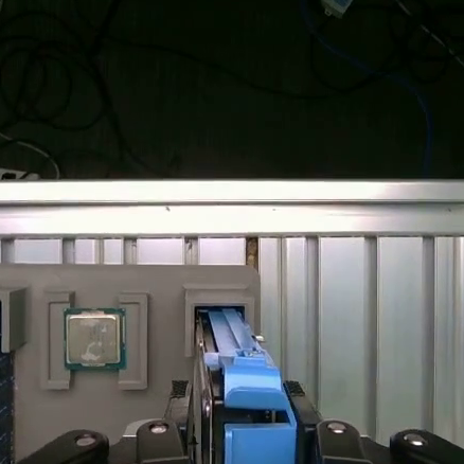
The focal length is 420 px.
What would you say the width of the processor chip is? No need to be exact.
~4 centimeters.

